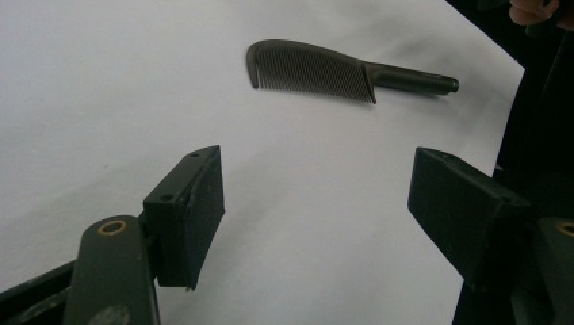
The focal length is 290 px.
Query: Depth estimate for the comb @ 312,67, please. Measure in mm.
Result: 233
Query: Which is more close to camera, the point at 511,274 or the point at 69,213?
Result: point at 511,274
Query: From the comb @ 312,67, how far is the point at 102,137? Measure in mm.
Result: 156
